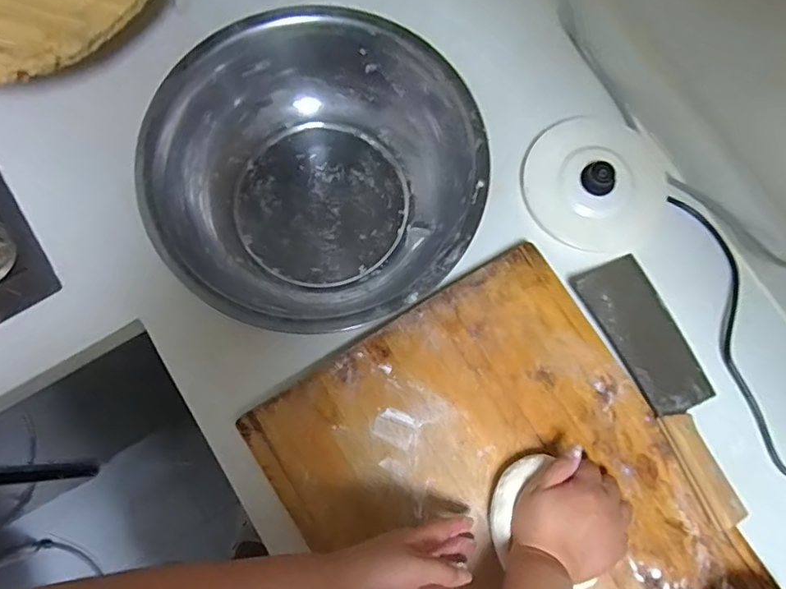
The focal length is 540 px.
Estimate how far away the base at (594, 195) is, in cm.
57.6
